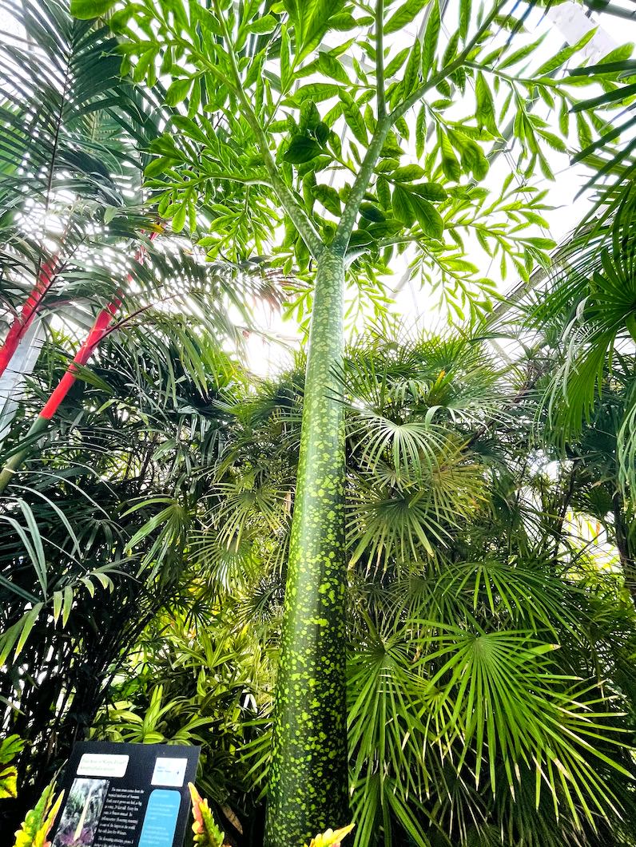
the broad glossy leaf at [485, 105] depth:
1.61 m.
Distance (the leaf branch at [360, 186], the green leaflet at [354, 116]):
0.23 m.
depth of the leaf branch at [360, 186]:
1.58 m.
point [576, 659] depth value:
1.61 m.
